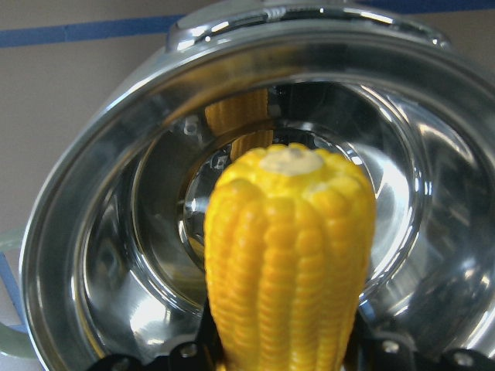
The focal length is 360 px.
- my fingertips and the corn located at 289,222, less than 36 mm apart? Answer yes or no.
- no
